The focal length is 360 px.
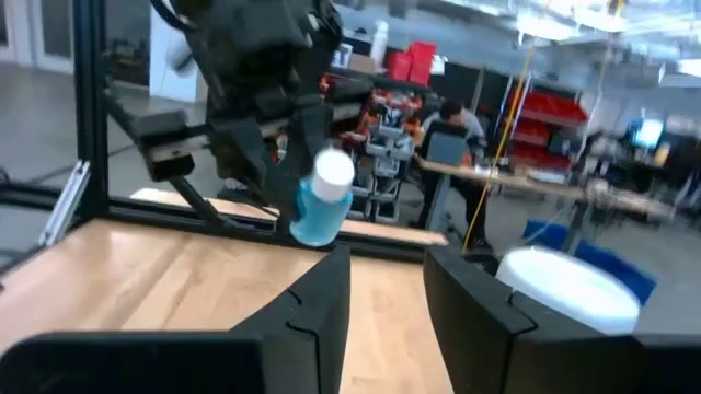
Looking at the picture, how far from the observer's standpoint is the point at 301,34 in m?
0.240

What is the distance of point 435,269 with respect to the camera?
0.093 metres

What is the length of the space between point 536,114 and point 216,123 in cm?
439.8

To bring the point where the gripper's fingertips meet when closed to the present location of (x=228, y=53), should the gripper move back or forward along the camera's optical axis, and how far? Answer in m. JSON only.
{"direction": "forward", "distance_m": 0.130}

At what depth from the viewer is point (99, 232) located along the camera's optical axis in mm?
608

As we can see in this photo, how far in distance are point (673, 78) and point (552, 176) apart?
3.435 metres

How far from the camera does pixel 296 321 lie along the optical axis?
2.41 inches

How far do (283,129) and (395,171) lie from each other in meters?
2.062

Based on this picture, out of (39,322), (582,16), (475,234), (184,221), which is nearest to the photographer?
(39,322)

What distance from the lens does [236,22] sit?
0.230 meters

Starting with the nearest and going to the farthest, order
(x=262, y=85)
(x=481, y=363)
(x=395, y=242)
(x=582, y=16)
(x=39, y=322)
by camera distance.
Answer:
(x=481, y=363) → (x=262, y=85) → (x=39, y=322) → (x=395, y=242) → (x=582, y=16)

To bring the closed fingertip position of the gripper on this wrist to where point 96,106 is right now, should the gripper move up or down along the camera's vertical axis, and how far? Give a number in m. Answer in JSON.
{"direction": "up", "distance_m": 0.173}

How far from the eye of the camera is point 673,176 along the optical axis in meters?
4.129

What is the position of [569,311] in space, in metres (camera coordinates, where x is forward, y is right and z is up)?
(0.260, 0.161, -0.084)

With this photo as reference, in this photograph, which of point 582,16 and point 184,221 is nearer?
point 184,221

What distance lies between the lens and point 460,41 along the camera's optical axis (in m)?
4.473

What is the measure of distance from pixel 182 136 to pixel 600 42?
5620 millimetres

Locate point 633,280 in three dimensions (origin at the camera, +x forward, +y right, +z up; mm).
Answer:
(2613, 2106, -614)

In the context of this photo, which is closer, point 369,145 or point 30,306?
point 30,306

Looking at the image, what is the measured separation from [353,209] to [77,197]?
1815mm

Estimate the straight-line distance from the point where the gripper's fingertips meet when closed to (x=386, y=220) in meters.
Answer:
2.309

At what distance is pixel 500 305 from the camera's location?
0.221ft

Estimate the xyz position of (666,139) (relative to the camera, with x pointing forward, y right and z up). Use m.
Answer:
(4.109, 3.696, 0.694)

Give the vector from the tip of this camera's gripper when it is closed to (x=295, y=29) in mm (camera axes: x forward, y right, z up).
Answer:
(127, -48, 132)

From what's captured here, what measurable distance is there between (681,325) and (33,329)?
3.425 metres

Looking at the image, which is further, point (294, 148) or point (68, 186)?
point (68, 186)

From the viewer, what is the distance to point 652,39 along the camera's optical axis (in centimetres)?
430.9
